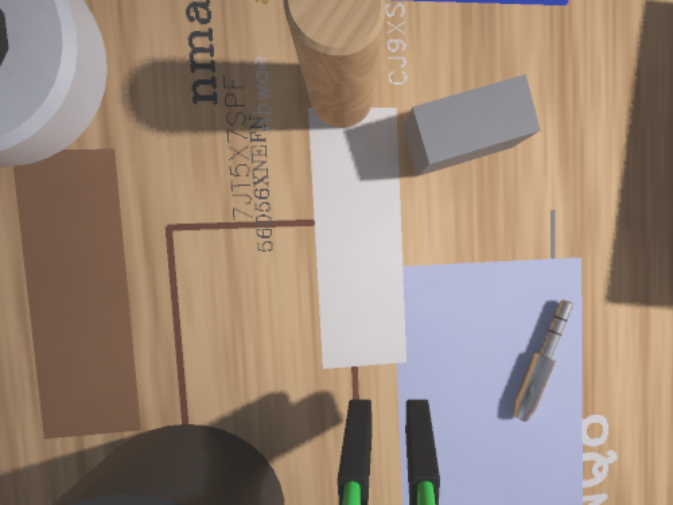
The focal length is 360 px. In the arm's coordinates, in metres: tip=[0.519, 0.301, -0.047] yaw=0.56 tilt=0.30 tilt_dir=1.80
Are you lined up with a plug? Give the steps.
Plug: at (541, 365)
Going straight down, the gripper lands at: (381, 384)
Gap right in the image ≈ 0.077 m
Gap up in the image ≈ 0.010 m
Image right, in the arm's axes = (cos(yaw), sin(yaw)) = (cos(0.56), sin(0.56)) = (0.847, 0.531)
Image up, in the arm's axes = (-sin(yaw), cos(yaw)) = (-0.531, 0.847)
Move = gap right * image right + gap up * image up = 0.077 * (0.847, 0.531) + 0.010 * (-0.531, 0.847) = (0.060, 0.049) m
New position = tip + move = (0.519, 0.301) + (0.060, 0.049) = (0.579, 0.350) m
Length of the move = sqrt(0.060^2 + 0.049^2) = 0.077 m
Lined up (within 0.02 m)? 0.077 >= 0.02, so no
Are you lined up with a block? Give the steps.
Block: at (470, 124)
Going straight down, the gripper lands at: (381, 384)
Gap right in the image ≈ 0.034 m
Gap up in the image ≈ 0.118 m
Image right, in the arm's axes = (cos(yaw), sin(yaw)) = (cos(0.56), sin(0.56)) = (0.847, 0.531)
Image up, in the arm's axes = (-sin(yaw), cos(yaw)) = (-0.531, 0.847)
Move = gap right * image right + gap up * image up = 0.034 * (0.847, 0.531) + 0.118 * (-0.531, 0.847) = (-0.034, 0.118) m
New position = tip + move = (0.519, 0.301) + (-0.034, 0.118) = (0.485, 0.419) m
Length of the move = sqrt((-0.034)^2 + 0.118^2) = 0.123 m
Lined up (within 0.02 m)? 0.123 >= 0.02, so no
